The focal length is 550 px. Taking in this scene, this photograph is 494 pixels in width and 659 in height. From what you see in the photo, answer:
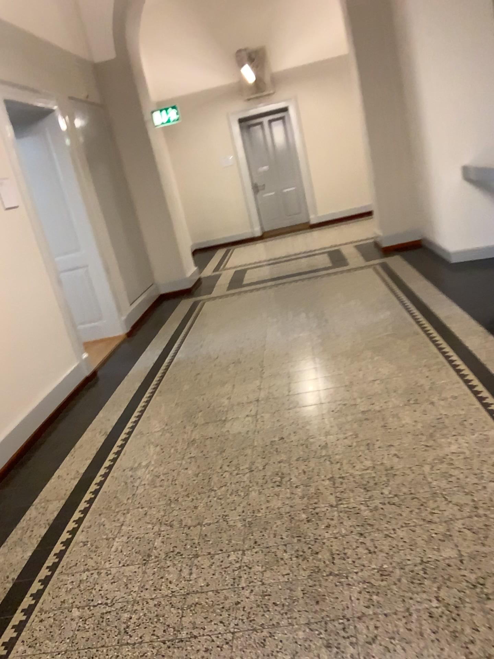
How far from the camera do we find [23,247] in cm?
412

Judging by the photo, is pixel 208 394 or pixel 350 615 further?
pixel 208 394

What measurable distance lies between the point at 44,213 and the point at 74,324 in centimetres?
100

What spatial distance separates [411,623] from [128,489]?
5.27 ft

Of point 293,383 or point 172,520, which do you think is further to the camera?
point 293,383

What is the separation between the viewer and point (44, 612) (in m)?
2.12

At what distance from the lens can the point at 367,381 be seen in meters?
3.46

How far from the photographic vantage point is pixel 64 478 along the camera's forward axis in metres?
3.11

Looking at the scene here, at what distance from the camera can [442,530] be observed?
206 centimetres

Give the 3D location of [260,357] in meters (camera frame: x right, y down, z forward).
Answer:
(0.09, 0.24, 4.31)

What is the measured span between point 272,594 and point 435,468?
3.09 feet

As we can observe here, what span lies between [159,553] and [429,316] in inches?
115

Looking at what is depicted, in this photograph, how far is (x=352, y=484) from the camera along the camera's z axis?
8.08ft

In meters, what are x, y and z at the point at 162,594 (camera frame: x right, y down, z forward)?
(-0.32, 1.00, 2.07)

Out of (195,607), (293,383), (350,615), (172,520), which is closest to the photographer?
(350,615)

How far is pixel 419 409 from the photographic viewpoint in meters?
2.96

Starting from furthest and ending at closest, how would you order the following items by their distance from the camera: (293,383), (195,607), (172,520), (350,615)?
(293,383)
(172,520)
(195,607)
(350,615)

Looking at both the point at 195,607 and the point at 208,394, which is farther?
the point at 208,394

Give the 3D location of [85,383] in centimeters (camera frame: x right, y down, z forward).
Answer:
(-138, 47, 465)

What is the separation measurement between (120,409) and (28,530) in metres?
1.32

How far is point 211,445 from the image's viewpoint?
3.12 meters

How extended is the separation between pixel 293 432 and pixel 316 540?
923 millimetres

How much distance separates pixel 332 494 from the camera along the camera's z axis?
2.42 m
